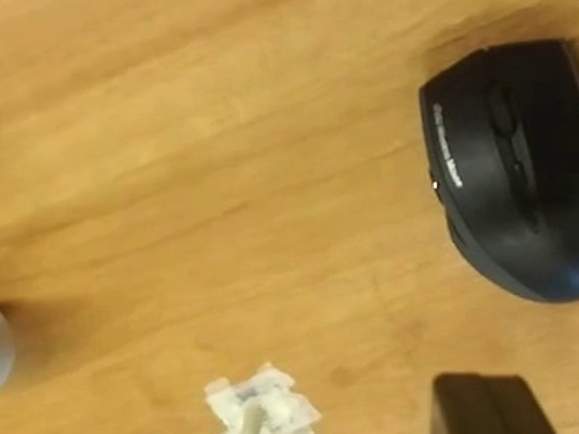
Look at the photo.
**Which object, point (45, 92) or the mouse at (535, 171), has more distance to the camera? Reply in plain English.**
point (45, 92)

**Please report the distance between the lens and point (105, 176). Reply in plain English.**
The depth is 435 millimetres.

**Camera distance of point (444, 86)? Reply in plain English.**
The camera is 371 millimetres from point (444, 86).

